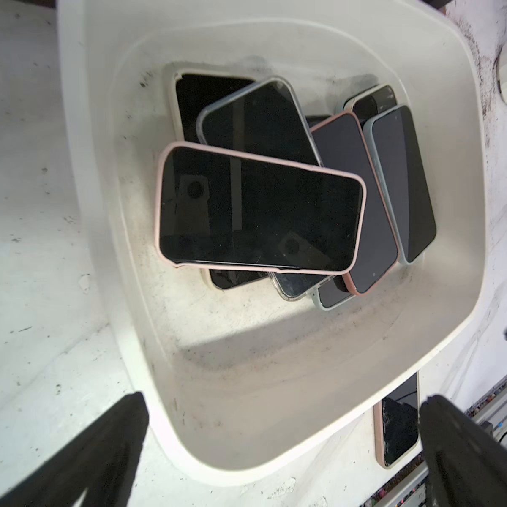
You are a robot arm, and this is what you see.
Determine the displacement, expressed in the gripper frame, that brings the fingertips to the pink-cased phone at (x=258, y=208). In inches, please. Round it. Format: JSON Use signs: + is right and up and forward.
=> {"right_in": -1, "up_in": 1, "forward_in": 5}
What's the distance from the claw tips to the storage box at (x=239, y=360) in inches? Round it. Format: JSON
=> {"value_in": 6}
